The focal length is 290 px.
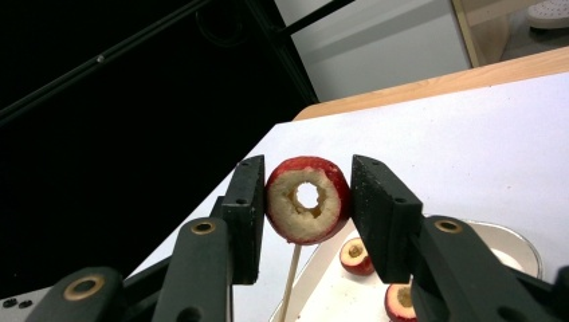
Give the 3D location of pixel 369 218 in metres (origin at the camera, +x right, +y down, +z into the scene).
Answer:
(0.024, 0.016, 0.083)

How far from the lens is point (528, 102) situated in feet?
0.925

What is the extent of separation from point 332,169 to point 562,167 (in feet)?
0.759

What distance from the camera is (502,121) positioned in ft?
0.922

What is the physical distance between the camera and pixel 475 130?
291 mm

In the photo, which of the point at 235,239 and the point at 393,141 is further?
the point at 393,141

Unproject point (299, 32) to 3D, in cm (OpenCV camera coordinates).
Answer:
(9.6, -76.6, 174.4)

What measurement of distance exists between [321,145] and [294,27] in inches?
40.40

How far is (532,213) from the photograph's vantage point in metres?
0.200

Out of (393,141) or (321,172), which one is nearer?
(321,172)

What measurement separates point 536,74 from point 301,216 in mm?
391

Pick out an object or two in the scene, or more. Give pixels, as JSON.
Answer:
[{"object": "wooden skewer", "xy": [291, 278]}]

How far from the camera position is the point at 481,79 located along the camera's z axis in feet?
1.243

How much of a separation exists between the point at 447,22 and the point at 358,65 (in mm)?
488

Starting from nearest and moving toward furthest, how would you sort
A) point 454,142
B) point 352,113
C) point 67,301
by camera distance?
point 67,301, point 454,142, point 352,113

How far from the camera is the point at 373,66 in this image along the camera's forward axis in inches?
63.17

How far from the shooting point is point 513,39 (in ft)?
4.733

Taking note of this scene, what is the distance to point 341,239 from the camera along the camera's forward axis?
0.271 metres
